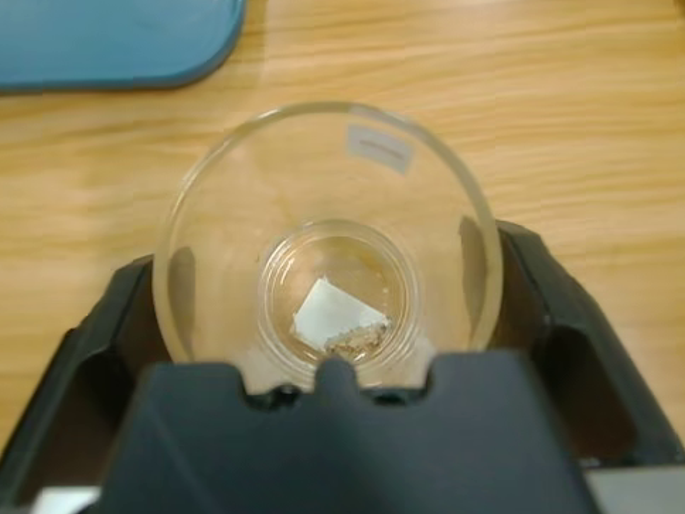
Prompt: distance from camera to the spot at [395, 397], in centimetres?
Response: Roughly 5.4 cm.

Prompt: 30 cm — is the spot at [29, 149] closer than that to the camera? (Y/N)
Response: Y.

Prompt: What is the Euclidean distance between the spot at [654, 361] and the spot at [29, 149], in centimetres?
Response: About 27.4 cm apart.

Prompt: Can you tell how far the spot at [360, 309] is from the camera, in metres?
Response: 0.155 m or so.

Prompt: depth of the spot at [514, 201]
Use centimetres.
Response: I'd estimate 17.3 cm.

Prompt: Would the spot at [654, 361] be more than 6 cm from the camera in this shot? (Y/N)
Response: Y.

